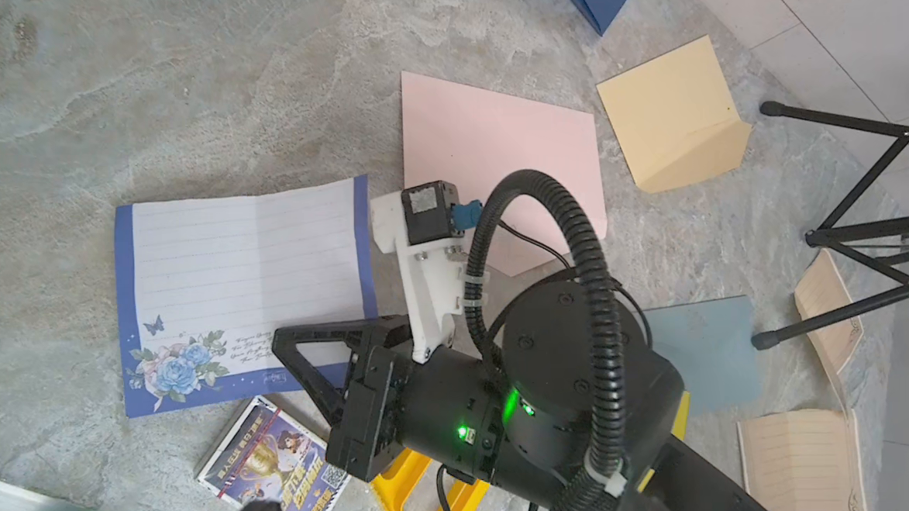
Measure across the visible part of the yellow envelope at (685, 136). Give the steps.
Real size ≈ 14.4 cm
Edge pixels: (651, 60), (705, 180)
Apparent size = √((705 − 651)² + (180 − 60)²) = 132 px
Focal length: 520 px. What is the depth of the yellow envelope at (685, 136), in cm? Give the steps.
Depth = focal length × real size / apparent size = 520 × 14.4 / 132 = 56.7 cm
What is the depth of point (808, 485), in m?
0.615
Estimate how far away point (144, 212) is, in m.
0.341
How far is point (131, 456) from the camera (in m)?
0.322
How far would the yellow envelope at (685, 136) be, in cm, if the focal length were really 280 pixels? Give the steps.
Depth = focal length × real size / apparent size = 280 × 14.4 / 132 = 30.5 cm
